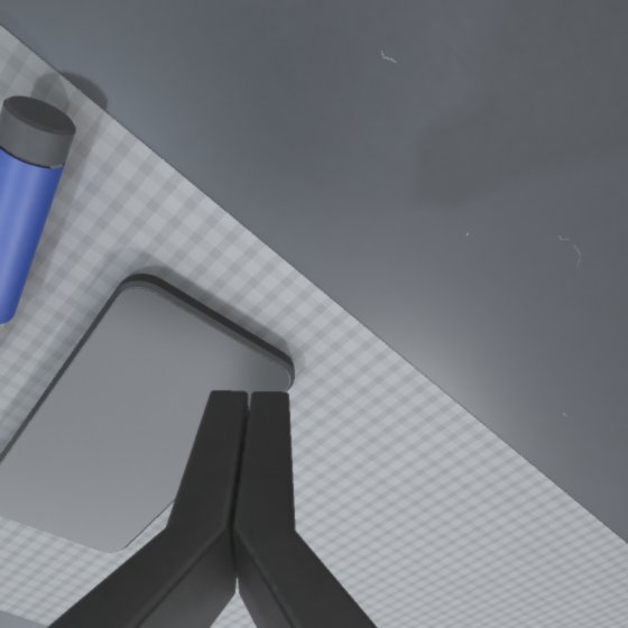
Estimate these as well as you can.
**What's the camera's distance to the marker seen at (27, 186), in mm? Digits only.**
139

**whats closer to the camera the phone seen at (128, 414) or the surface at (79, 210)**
surface at (79, 210)

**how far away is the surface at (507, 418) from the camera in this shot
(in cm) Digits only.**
22.2

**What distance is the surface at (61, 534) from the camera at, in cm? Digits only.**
24.2

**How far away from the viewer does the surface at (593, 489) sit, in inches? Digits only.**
9.9

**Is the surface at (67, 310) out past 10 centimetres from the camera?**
Yes

